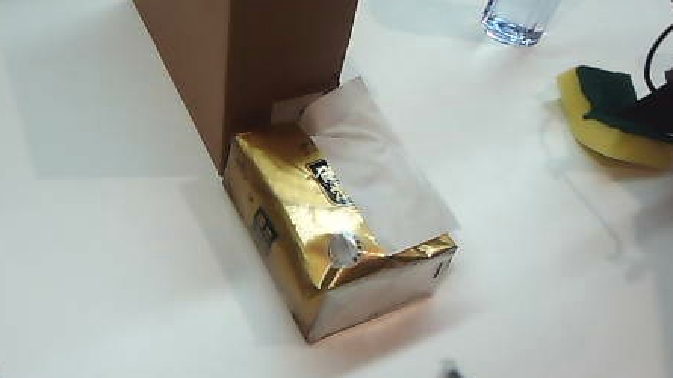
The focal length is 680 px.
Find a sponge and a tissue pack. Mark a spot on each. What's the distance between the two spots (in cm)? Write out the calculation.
Sponge: pixel (595, 96), depth ≈ 58.5 cm
Tissue pack: pixel (336, 277), depth ≈ 39.8 cm
Difference in the image plane ≈ 25.9 cm
Depth difference = 58.5 − 39.8 = 18.7 cm
Straight-line distance = √(difference in the image plane² + depth difference²) = √(25.9² + 18.7²) = 31.9 cm
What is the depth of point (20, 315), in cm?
41.6
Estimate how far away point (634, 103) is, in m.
0.56
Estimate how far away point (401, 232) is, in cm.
42.5
